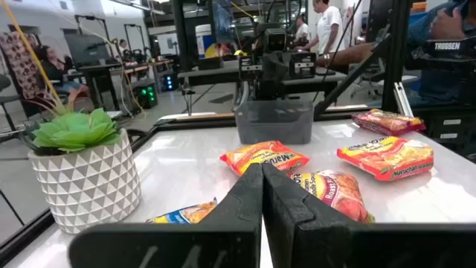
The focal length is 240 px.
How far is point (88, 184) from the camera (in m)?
0.327
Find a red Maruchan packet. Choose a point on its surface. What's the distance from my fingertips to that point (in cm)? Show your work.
Where the fingertips would meet: at (262, 178), depth ≈ 11.0 cm
Red Maruchan packet: at (394, 157), depth ≈ 41.2 cm
Forward = object depth - fingertip depth = 41.2 - 11.0 = 30.2 cm
Right of the fingertips ≈ 25.6 cm
Down from the fingertips ≈ 1.7 cm
Total distance = √(forward² + right² + down²) = √(30.2² + 25.6² + 1.7²) = 39.6 cm
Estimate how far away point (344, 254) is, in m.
0.037
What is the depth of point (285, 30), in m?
0.562
